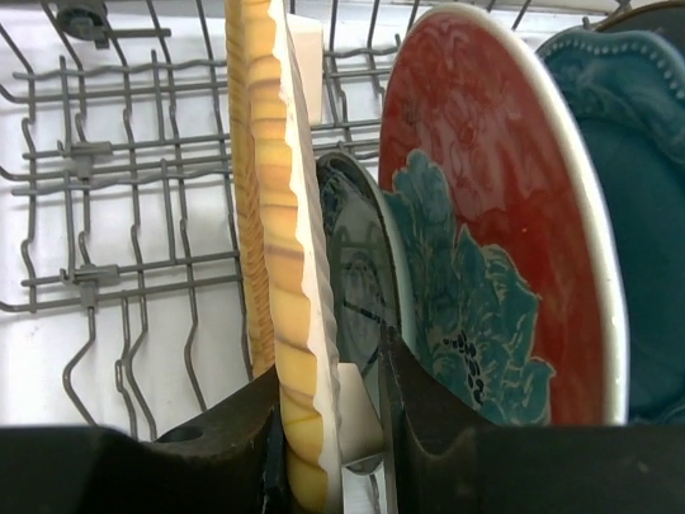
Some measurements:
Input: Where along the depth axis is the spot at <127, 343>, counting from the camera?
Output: About 29.7 cm.
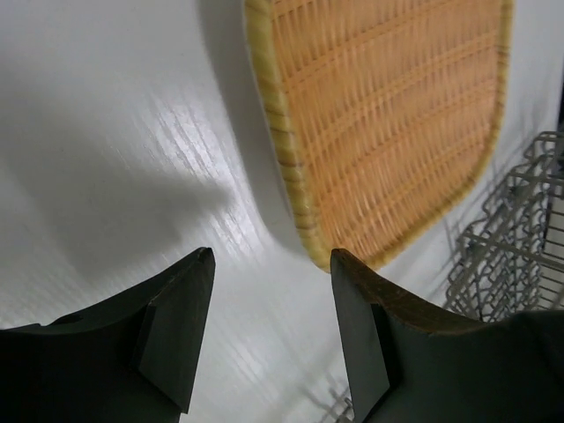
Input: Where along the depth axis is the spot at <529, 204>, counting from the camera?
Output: About 41.2 cm.
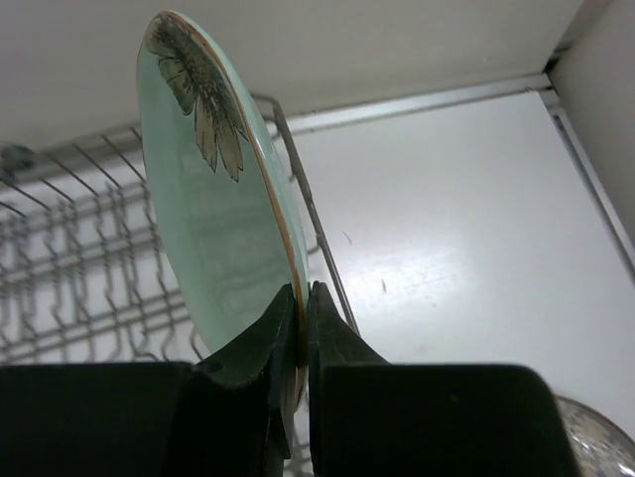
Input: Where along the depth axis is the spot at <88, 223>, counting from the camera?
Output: About 45.9 cm.
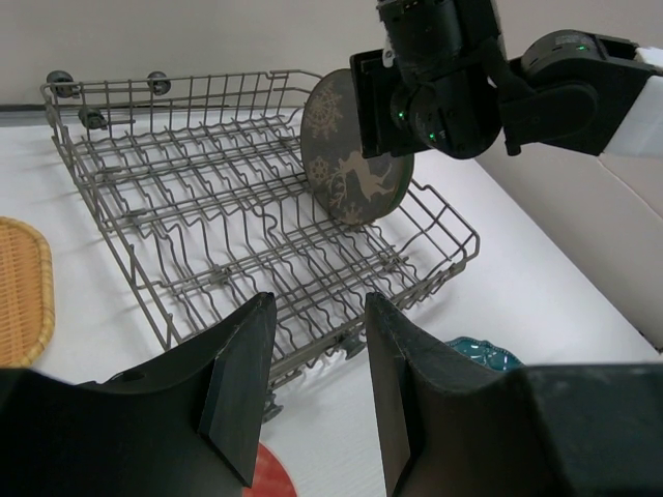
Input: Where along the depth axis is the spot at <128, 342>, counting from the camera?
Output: About 41.7 cm.
